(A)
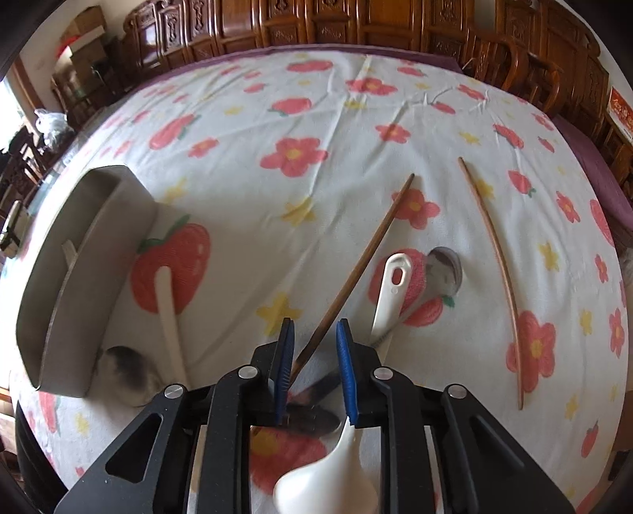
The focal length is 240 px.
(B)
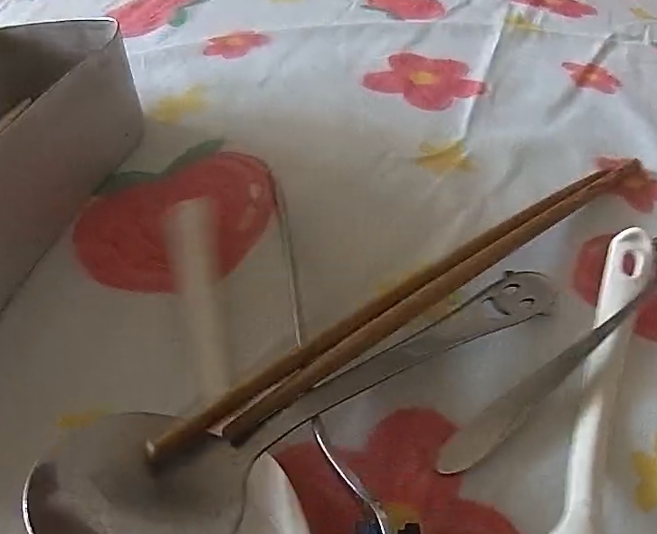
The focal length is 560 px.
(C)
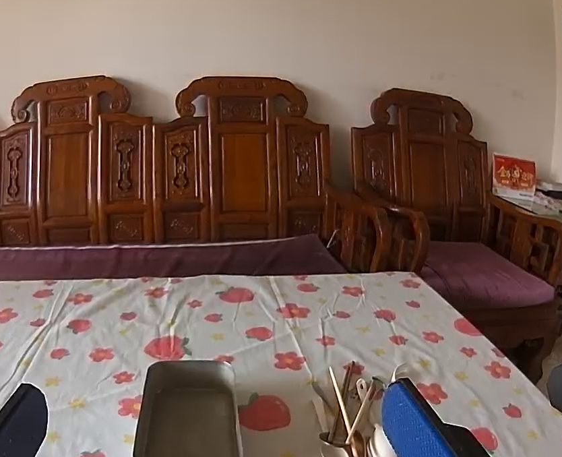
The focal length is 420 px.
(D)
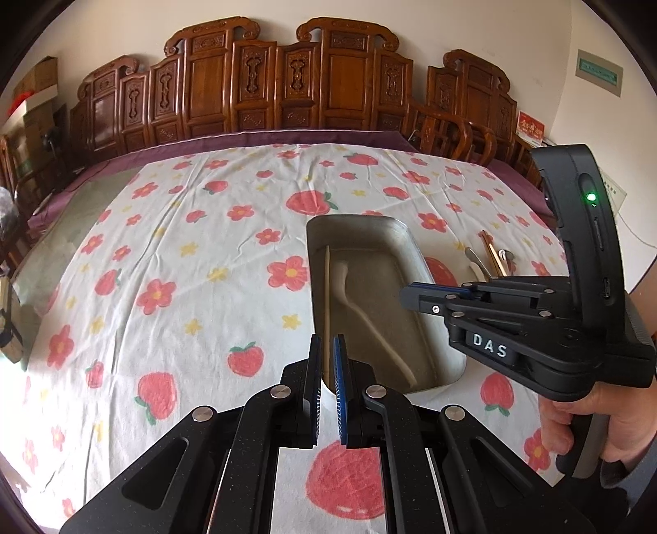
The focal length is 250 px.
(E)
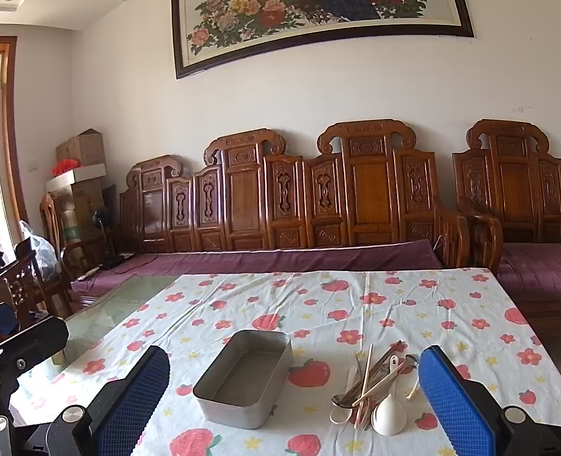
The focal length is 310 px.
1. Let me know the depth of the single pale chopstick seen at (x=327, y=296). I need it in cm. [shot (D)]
27.2
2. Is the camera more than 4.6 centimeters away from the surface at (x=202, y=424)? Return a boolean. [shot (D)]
true
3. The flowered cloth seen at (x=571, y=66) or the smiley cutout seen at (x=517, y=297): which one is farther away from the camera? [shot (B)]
flowered cloth
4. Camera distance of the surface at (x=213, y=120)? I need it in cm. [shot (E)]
181.4
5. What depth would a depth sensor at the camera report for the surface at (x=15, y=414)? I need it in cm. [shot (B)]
15.3
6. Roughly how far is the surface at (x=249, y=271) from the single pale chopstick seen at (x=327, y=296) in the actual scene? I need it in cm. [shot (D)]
10.0
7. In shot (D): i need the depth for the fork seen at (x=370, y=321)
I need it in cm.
26.0
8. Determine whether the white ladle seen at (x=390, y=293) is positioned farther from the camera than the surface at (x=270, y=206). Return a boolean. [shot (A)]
false
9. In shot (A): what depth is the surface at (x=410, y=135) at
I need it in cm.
19.9
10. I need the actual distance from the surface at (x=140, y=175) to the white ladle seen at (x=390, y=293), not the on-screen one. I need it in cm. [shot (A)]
29.2
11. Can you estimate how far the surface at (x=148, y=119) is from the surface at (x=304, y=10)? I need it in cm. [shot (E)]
126.5
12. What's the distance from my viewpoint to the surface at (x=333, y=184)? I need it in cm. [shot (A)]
17.6
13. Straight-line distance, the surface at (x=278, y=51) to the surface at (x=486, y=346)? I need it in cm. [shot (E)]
173.7
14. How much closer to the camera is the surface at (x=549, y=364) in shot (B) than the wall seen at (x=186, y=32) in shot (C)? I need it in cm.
137.0
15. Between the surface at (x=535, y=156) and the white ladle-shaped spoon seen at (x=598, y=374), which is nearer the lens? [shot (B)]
white ladle-shaped spoon seen at (x=598, y=374)
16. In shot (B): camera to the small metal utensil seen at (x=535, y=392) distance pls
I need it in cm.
15.0
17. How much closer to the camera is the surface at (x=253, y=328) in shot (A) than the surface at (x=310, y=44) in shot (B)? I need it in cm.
15.7
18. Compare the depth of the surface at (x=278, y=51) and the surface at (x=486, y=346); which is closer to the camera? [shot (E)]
surface at (x=486, y=346)
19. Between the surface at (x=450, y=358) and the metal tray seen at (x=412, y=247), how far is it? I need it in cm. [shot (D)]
13.0
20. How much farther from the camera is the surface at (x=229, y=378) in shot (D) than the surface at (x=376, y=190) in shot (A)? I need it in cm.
3.7
